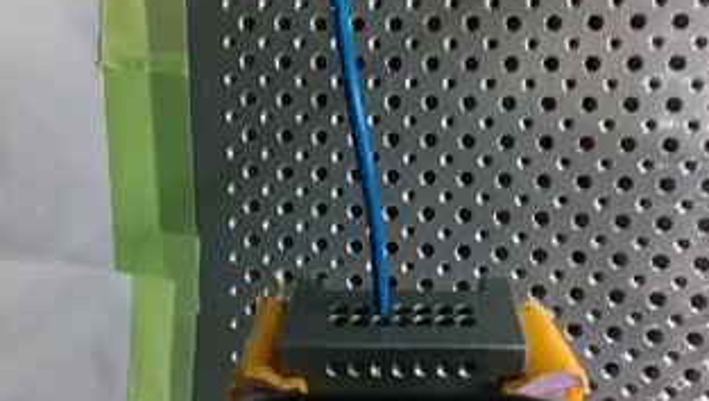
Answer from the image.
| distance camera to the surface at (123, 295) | 41.3 cm |
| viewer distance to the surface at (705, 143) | 33.5 cm |
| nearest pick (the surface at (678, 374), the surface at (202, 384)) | The surface at (678, 374) |
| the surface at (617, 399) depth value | 35.6 cm |
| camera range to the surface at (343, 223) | 37.7 cm |
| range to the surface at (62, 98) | 40.5 cm |
